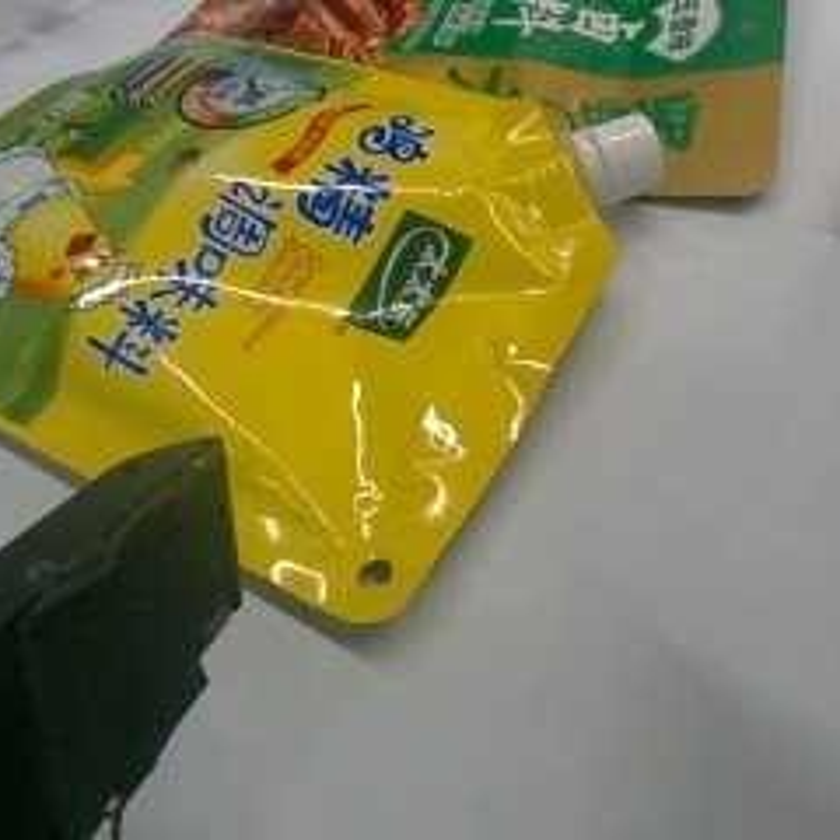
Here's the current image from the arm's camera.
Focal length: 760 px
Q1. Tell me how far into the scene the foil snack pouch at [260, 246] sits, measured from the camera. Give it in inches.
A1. ~7.4 inches

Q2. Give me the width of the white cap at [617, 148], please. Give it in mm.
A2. ~21 millimetres

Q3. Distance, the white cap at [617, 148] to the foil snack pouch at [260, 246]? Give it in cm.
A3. ~9.4 centimetres

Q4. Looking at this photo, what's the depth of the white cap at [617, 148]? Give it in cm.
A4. ~19.7 centimetres

